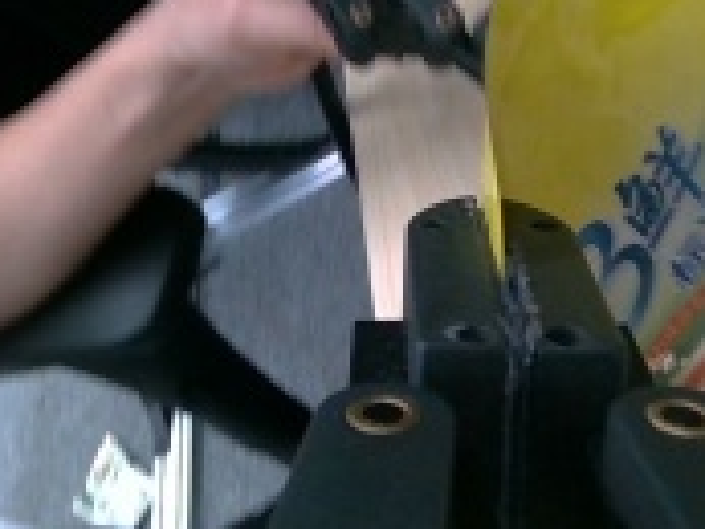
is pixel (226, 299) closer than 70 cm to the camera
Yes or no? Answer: No.
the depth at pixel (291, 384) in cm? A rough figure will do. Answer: About 132 cm.
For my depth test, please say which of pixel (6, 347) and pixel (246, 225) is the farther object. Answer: Pixel (246, 225).
